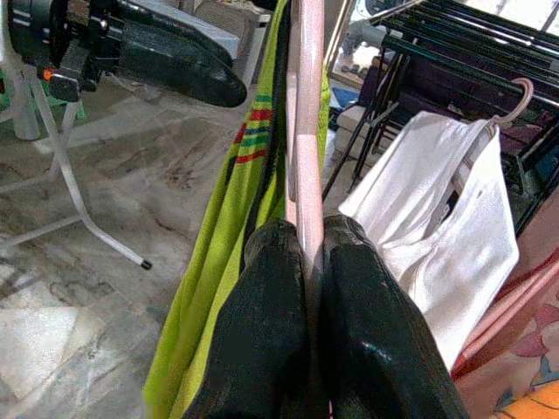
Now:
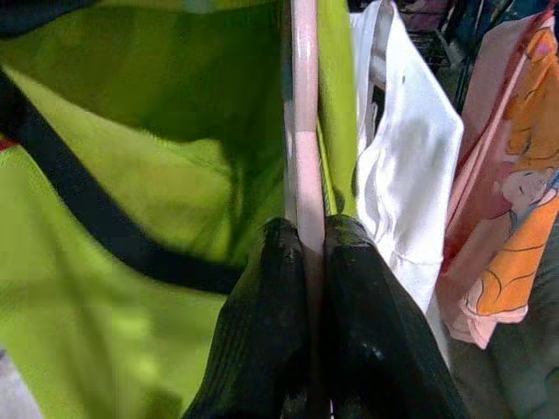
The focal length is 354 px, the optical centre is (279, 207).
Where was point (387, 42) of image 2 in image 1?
[478, 156]
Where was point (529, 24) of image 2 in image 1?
out of view
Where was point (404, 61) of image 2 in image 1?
[487, 179]
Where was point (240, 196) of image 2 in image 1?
hidden
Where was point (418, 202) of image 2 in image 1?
[451, 309]
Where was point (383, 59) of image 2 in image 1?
[468, 169]
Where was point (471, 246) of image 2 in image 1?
[486, 373]
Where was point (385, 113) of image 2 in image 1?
[451, 216]
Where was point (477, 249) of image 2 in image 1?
[491, 379]
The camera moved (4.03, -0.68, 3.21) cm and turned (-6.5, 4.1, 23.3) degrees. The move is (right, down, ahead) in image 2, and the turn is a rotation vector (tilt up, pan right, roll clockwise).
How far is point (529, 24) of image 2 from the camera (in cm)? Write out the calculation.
Same point in image 1: out of view, so can't triangulate
Depth ≈ 47.5 cm
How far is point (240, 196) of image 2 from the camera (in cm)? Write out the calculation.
Same point in image 1: hidden, so can't triangulate
Depth ≈ 16.2 cm
